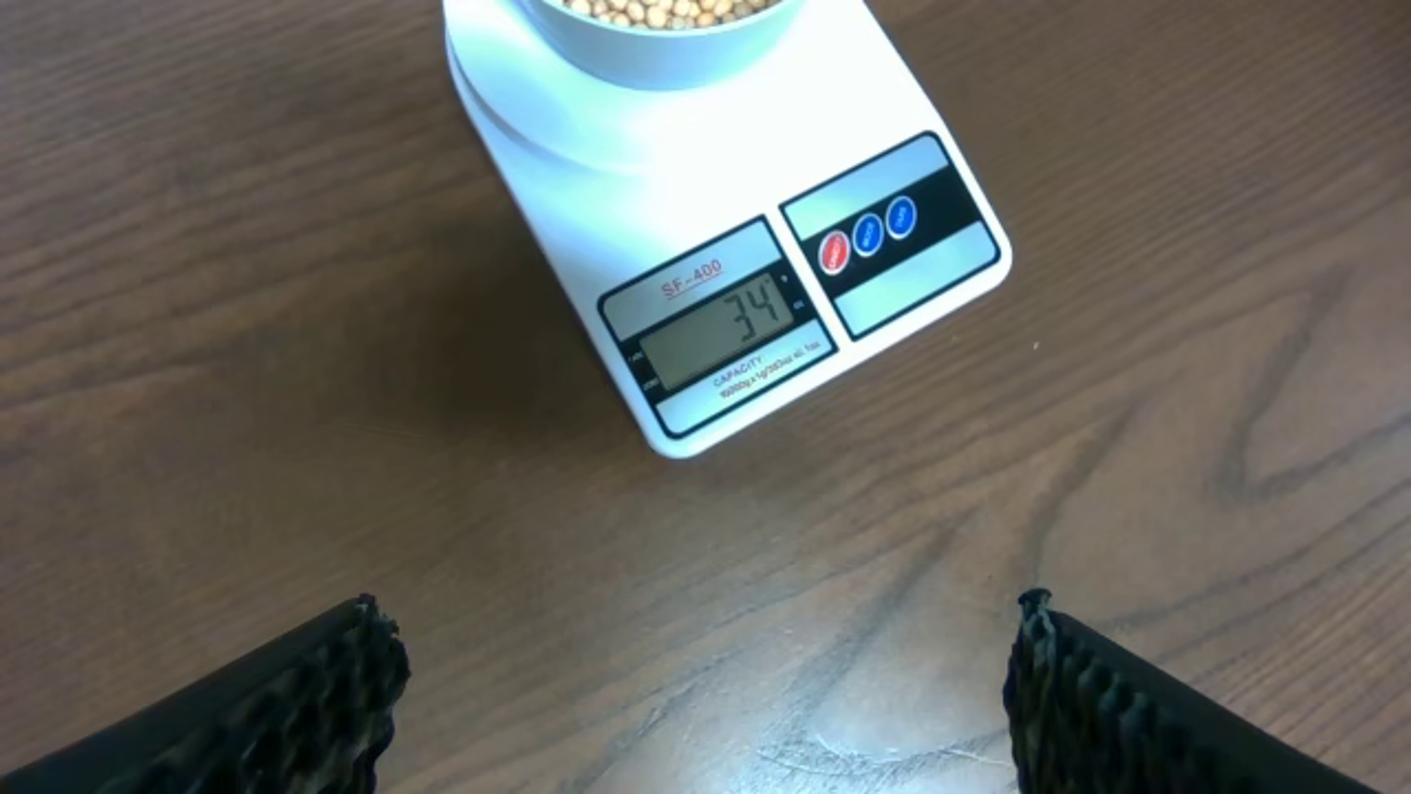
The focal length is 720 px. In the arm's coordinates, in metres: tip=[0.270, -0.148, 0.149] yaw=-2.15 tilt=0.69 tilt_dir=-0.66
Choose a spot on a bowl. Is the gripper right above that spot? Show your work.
Bowl: pixel (649, 58)
Going straight down, the gripper lands at: (674, 597)
Gap right in the picture ≈ -0.013 m
Gap up in the picture ≈ 0.154 m
Picture right, in the arm's axes = (cos(yaw), sin(yaw)) = (cos(-2.15), sin(-2.15)) = (-0.547, -0.837)
Picture up, in the arm's axes = (-sin(yaw), cos(yaw)) = (0.837, -0.547)
Move = gap right · picture right + gap up · picture up = -0.013 · (-0.547, -0.837) + 0.154 · (0.837, -0.547) = (0.136, -0.073) m
Goal = tip + move = (0.270, -0.148) + (0.136, -0.073) = (0.406, -0.221) m
Distance to move = √(0.136² + (-0.073)²) = 0.154 m
Lined up (within 0.02 m)? 0.154 ≥ 0.02, so no
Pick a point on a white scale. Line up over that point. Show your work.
White scale: pixel (757, 210)
Going straight down, the gripper lands at: (674, 597)
Gap right in the picture ≈ 0.026 m
Gap up in the picture ≈ 0.133 m
Picture right, in the arm's axes = (cos(yaw), sin(yaw)) = (cos(-2.15), sin(-2.15)) = (-0.547, -0.837)
Picture up, in the arm's axes = (-sin(yaw), cos(yaw)) = (0.837, -0.547)
Move = gap right · picture right + gap up · picture up = 0.026 · (-0.547, -0.837) + 0.133 · (0.837, -0.547) = (0.097, -0.095) m
Goal = tip + move = (0.270, -0.148) + (0.097, -0.095) = (0.367, -0.243) m
Distance to move = √(0.097² + (-0.095)²) = 0.136 m
Lined up already (within 0.02 m)? 0.136 ≥ 0.02, so no
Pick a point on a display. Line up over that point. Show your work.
Display: pixel (746, 316)
Going straight down, the gripper lands at: (674, 597)
Gap right in the picture ≈ 0.023 m
Gap up in the picture ≈ 0.095 m
Picture right, in the arm's axes = (cos(yaw), sin(yaw)) = (cos(-2.15), sin(-2.15)) = (-0.547, -0.837)
Picture up, in the arm's axes = (-sin(yaw), cos(yaw)) = (0.837, -0.547)
Move = gap right · picture right + gap up · picture up = 0.023 · (-0.547, -0.837) + 0.095 · (0.837, -0.547) = (0.067, -0.071) m
Goal = tip + move = (0.270, -0.148) + (0.067, -0.071) = (0.337, -0.219) m
Distance to move = √(0.067² + (-0.071)²) = 0.098 m
Lined up already (within 0.02 m)? 0.098 ≥ 0.02, so no
